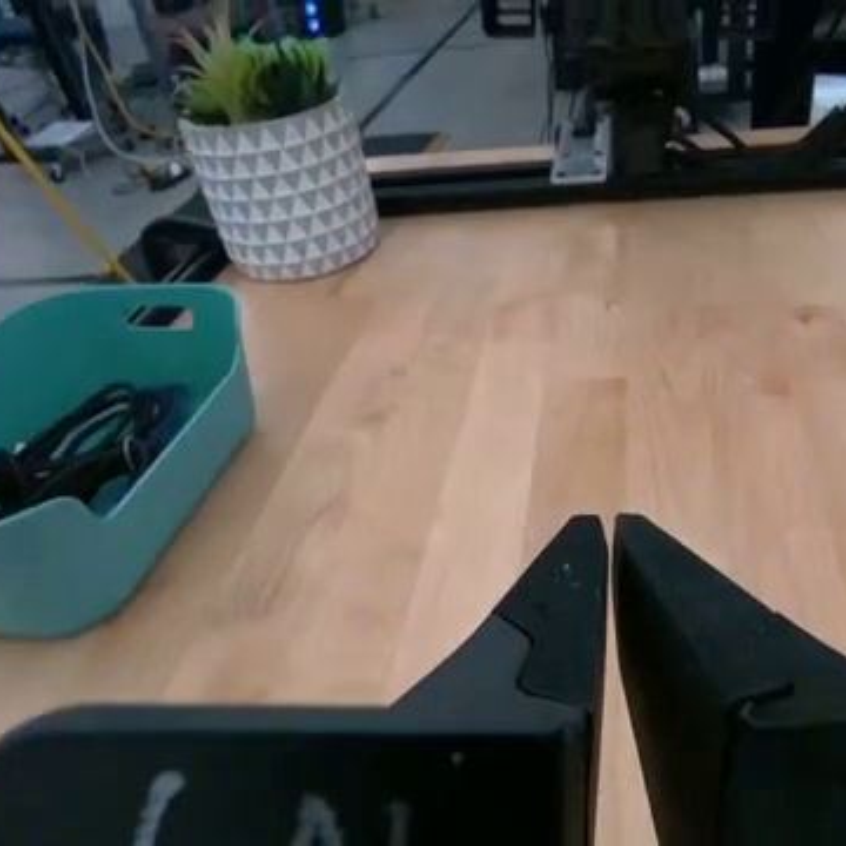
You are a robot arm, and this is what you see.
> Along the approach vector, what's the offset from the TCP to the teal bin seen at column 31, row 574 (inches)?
7 in
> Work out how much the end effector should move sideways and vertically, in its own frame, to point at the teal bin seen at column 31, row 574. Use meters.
left 0.21 m and down 0.10 m
